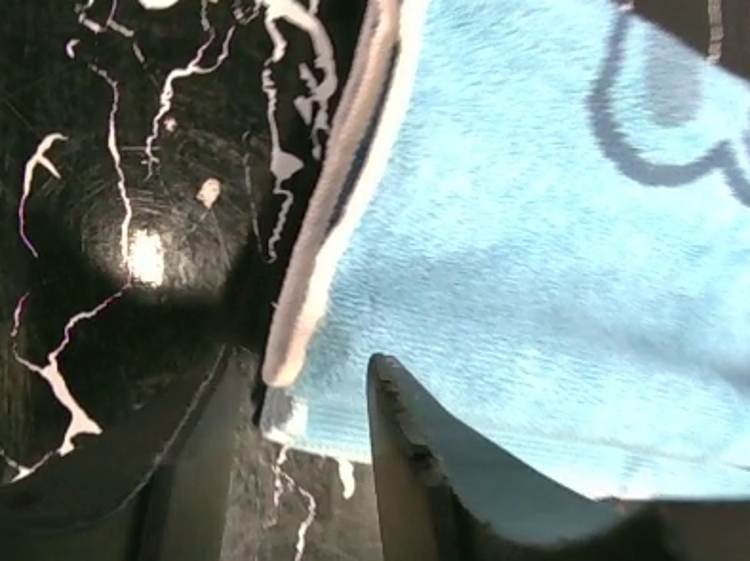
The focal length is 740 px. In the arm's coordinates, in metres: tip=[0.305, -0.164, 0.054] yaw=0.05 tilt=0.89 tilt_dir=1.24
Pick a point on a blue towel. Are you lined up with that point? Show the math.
Blue towel: at (627, 259)
Where the gripper would land if lowered straight down: (235, 347)
Gap right in the image ≈ 0.108 m
Gap up in the image ≈ 0.023 m
Image right, in the arm's axes = (cos(yaw), sin(yaw)) = (cos(0.05), sin(0.05)) = (0.999, 0.050)
Image up, in the arm's axes = (-sin(yaw), cos(yaw)) = (-0.050, 0.999)
Move = gap right × image right + gap up × image up = 0.108 × (0.999, 0.050) + 0.023 × (-0.050, 0.999) = (0.107, 0.028) m
Target = tip + move = (0.305, -0.164) + (0.107, 0.028) = (0.412, -0.136) m
Length of the move = √(0.107² + 0.028²) = 0.111 m
Lined up (within 0.02 m)? 0.111 ≥ 0.02, so no
